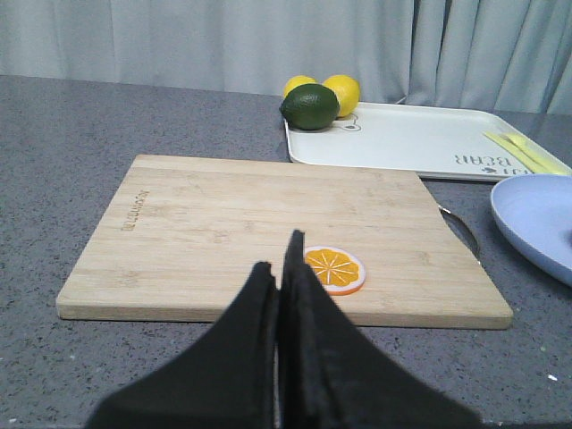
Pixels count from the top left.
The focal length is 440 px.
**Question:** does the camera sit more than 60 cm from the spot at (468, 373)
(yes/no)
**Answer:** no

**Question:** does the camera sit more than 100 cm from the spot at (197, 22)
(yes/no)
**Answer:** no

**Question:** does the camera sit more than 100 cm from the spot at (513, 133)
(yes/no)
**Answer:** no

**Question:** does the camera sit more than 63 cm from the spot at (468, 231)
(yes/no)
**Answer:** no

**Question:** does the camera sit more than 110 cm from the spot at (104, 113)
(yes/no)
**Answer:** no

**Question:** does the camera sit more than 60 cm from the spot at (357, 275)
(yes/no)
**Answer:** no

